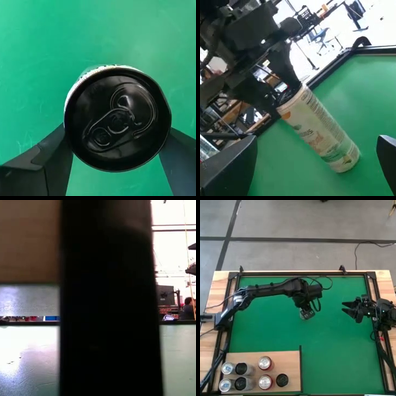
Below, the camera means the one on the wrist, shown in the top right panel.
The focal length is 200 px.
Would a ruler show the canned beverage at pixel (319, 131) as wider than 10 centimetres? no
